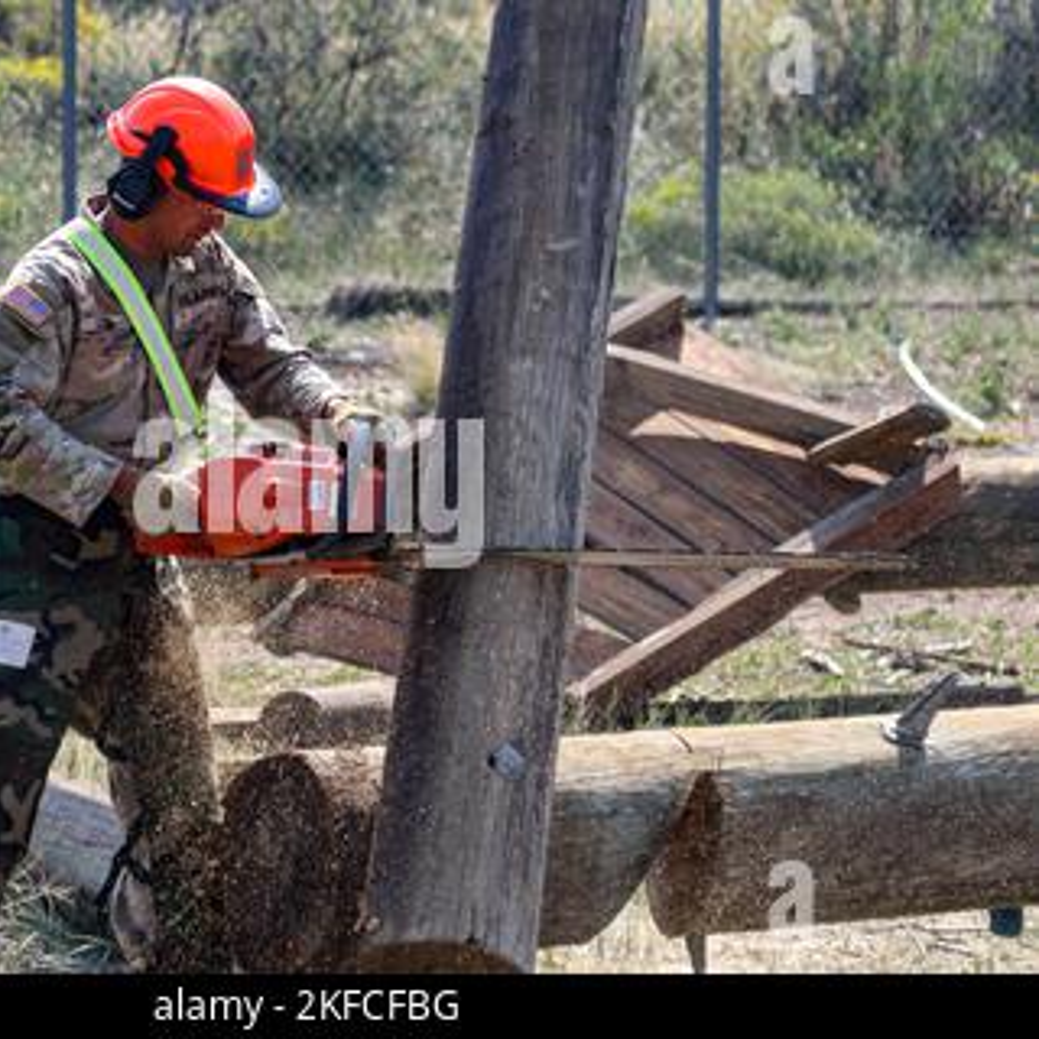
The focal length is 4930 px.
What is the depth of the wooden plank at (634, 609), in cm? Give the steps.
Edges: (581, 571), (674, 621)
Real size: about 33.4 cm
Size in the image = sqrt((674 - 581)^2 + (621 - 571)^2) = 106 px
Distance = focal length * real size / size in the image = 4930 * 33.4 / 106 = 1553.4 cm
